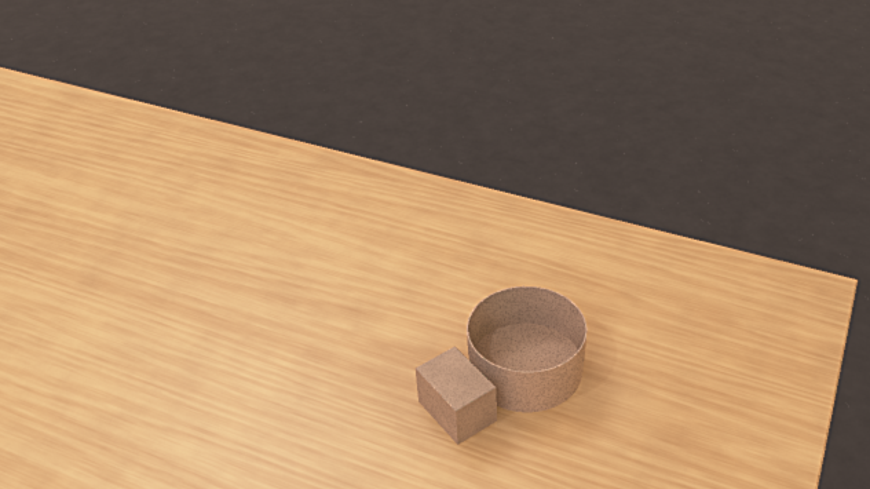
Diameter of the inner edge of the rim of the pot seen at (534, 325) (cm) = 12.1 centimeters
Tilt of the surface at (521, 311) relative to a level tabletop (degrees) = 89°
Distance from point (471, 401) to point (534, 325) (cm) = 16.7 centimeters
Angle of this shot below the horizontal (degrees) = 40°
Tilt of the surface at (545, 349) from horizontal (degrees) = 0°
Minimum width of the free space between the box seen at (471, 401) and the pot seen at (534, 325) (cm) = 0.7 centimeters
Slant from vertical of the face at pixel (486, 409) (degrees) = 0°
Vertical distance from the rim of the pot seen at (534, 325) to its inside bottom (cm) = 5.5 centimeters
